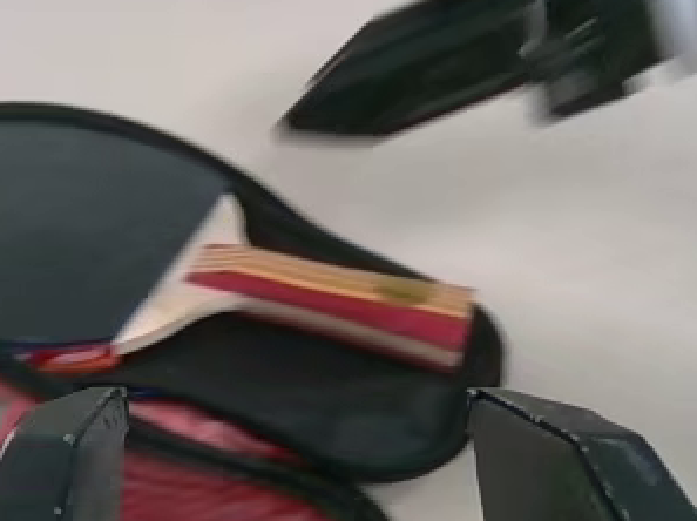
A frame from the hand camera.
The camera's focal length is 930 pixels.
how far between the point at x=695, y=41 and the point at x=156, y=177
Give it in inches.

Looks like 8.2 inches.

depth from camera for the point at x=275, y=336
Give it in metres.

Looks like 0.309 metres.

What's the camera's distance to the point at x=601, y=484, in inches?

I'd say 3.0 inches.

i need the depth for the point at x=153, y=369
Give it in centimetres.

Depth: 28.6 centimetres.

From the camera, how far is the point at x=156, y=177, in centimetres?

It's about 37.8 centimetres away.

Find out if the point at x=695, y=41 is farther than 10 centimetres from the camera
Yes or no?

Yes.

